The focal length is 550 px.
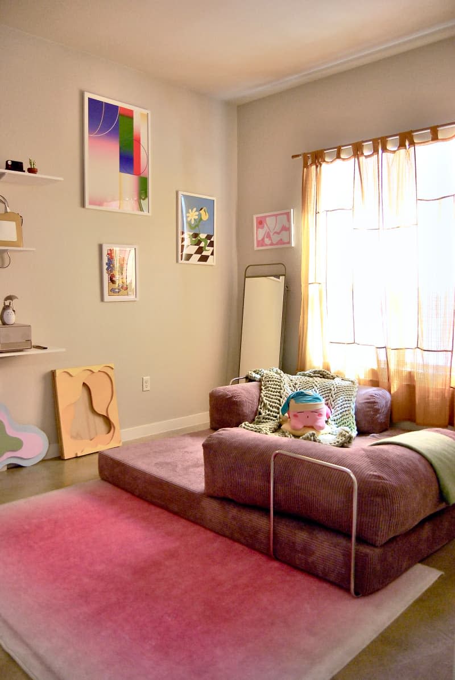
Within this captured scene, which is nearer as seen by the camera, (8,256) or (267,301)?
(8,256)

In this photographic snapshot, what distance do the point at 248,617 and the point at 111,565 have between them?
70 centimetres

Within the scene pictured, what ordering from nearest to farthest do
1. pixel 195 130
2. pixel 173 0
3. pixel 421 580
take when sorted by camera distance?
pixel 421 580, pixel 173 0, pixel 195 130

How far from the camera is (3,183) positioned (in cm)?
362

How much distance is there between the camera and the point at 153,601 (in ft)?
6.90

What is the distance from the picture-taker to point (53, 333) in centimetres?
395

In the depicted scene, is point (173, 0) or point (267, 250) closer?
point (173, 0)

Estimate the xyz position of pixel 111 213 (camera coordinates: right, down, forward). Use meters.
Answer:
(-0.89, -0.96, 4.20)

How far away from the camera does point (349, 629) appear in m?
1.90

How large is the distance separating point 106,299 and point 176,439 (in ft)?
4.05

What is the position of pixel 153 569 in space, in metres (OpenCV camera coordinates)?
(-0.32, 0.98, 2.35)

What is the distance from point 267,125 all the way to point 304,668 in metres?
4.26

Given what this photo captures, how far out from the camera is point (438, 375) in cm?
369

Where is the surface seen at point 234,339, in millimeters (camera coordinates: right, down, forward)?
(62, -5, 5223)

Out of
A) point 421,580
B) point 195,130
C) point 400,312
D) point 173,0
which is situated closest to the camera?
point 421,580

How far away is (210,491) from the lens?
2.69 metres

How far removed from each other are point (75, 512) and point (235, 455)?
1.02 metres

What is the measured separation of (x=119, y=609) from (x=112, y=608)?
24 millimetres

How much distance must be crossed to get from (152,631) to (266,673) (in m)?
0.44

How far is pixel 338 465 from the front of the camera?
2229mm

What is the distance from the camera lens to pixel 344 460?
227 centimetres

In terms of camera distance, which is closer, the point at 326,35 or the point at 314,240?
the point at 326,35

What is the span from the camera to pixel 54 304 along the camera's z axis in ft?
12.9
